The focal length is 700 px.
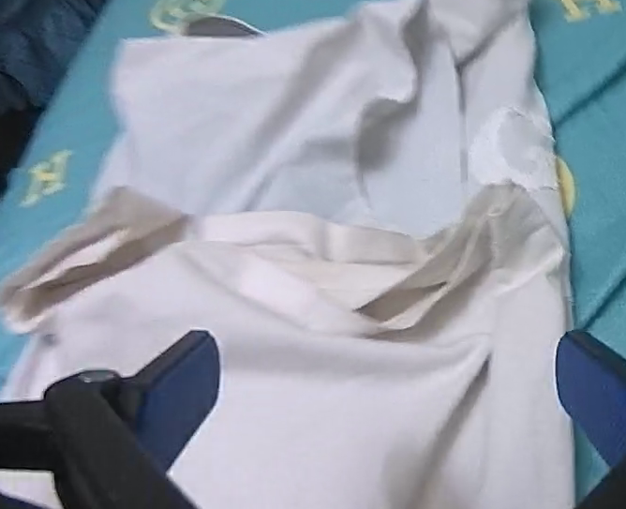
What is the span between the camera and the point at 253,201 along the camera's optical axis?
0.36m

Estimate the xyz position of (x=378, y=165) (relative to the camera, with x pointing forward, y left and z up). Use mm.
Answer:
(354, -33, 45)

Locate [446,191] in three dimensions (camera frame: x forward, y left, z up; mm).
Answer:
(329, -64, 30)

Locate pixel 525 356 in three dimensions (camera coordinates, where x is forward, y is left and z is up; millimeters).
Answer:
(259, -81, -40)

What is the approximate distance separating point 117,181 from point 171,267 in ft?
0.52

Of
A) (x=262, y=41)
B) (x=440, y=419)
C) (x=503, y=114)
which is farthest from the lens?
(x=262, y=41)

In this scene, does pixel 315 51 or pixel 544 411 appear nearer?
pixel 544 411

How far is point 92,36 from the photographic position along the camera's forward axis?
65.3 cm

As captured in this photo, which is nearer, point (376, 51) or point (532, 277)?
point (532, 277)

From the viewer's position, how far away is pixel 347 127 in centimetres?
35.9

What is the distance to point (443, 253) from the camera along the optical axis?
0.880 feet

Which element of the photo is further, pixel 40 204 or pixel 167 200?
pixel 40 204

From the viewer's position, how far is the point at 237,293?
0.28 m

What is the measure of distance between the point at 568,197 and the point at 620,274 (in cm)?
5.3

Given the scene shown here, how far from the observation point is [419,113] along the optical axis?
36.5 cm

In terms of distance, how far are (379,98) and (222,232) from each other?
11.5 cm

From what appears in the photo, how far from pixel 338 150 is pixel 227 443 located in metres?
0.16

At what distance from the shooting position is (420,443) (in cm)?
25.3

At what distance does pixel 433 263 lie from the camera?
26.8cm

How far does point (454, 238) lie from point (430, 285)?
21 mm

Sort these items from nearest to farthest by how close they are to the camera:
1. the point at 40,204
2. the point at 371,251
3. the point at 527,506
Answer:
the point at 527,506 < the point at 371,251 < the point at 40,204

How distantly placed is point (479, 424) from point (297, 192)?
156mm

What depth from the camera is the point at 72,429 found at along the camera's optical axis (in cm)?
8.3
